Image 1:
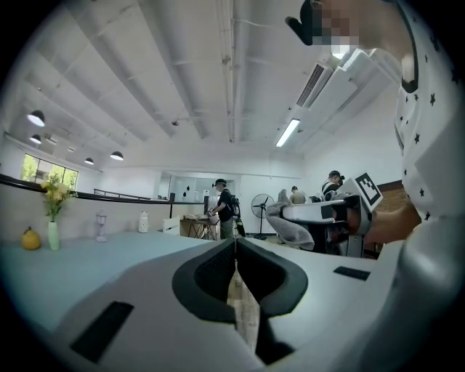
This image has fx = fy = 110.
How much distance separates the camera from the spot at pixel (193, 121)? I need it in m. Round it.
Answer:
About 3.1 m from the camera.
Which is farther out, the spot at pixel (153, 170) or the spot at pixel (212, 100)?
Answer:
The spot at pixel (153, 170), by depth.
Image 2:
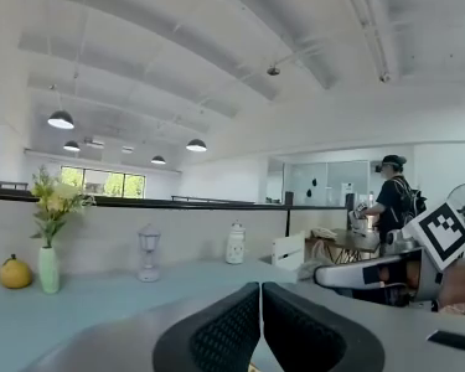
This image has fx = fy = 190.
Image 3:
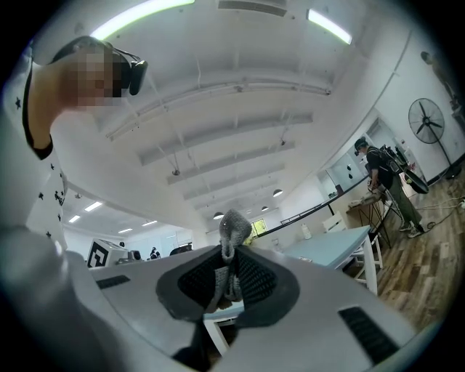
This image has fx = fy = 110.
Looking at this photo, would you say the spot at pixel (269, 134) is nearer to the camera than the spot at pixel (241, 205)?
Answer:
Yes.
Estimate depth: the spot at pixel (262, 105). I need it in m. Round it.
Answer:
Roughly 2.4 m.
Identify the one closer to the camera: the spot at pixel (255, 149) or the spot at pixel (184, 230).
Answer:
the spot at pixel (255, 149)
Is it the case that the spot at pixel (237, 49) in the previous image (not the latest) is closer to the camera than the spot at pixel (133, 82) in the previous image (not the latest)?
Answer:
Yes.
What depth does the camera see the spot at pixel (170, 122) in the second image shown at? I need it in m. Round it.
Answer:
Around 5.2 m.
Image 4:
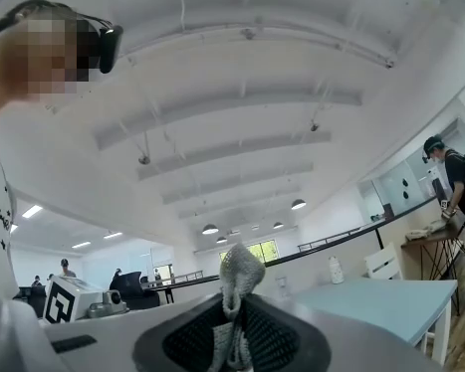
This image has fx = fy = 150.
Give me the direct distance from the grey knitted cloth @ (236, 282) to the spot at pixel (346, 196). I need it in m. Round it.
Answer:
Around 5.2 m.
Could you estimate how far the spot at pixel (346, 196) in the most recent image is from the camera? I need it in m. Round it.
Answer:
Depth: 4.0 m.
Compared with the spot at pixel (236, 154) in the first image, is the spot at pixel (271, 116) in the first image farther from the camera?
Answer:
No.
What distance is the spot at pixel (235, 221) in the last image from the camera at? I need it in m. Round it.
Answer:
6.6 m from the camera.
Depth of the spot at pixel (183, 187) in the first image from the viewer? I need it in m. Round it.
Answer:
5.2 m.
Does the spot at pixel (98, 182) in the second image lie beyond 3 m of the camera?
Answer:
Yes.
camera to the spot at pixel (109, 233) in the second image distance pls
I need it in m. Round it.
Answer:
Maybe 0.6 m.
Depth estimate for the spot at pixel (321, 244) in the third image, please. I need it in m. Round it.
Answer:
It's about 0.7 m away.
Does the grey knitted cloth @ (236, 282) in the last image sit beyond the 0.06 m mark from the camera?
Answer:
Yes.
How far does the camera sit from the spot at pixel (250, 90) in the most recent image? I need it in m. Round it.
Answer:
Somewhere near 2.5 m.
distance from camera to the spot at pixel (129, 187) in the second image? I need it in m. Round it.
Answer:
5.4 m.
